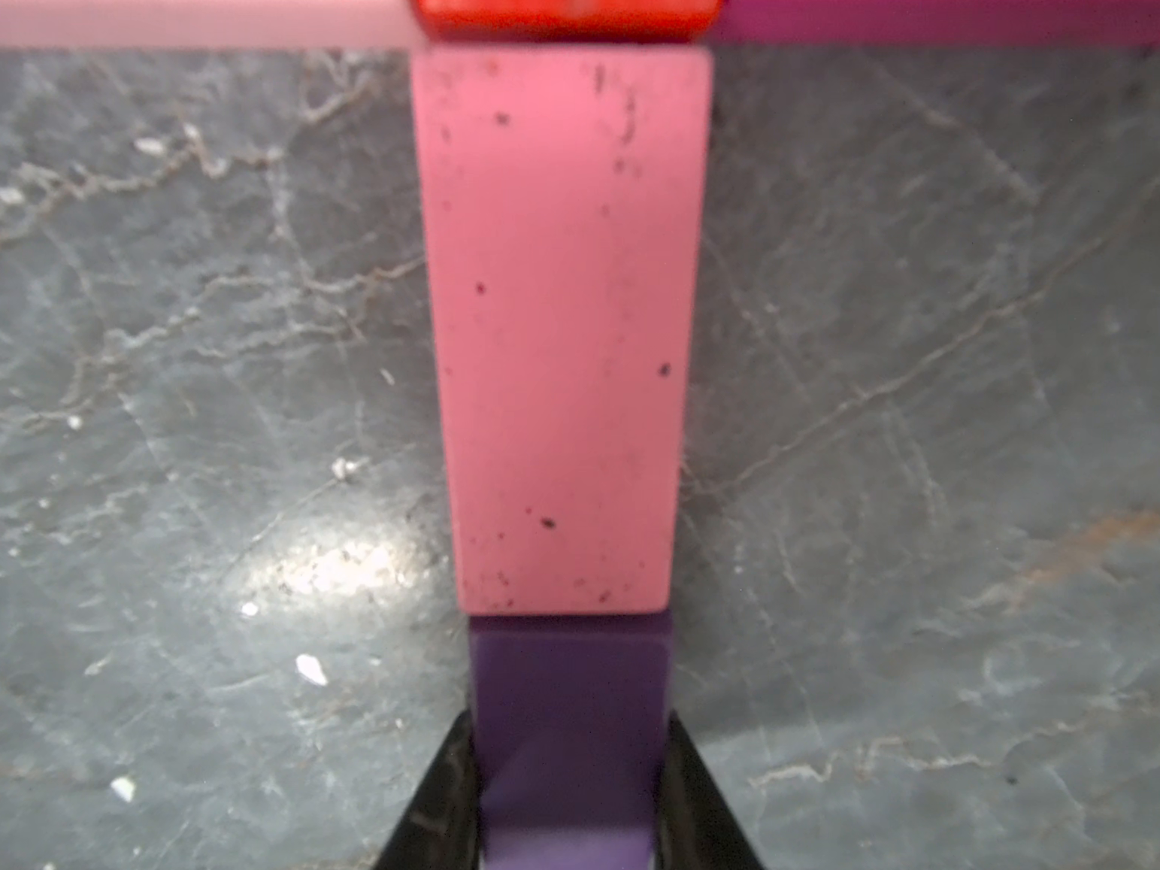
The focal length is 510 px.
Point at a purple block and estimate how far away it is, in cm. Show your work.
Location: (571, 677)
Edge pixels: (478, 760), (662, 754)
Apparent size = sqrt((662 - 478)^2 + (760 - 754)^2) = 184 px
Physical size: about 2.8 cm
Depth = focal length * physical size / apparent size = 510 * 2.8 / 184 = 7.8 cm
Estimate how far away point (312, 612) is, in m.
0.09
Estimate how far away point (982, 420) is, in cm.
7.6
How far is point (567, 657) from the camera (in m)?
0.07
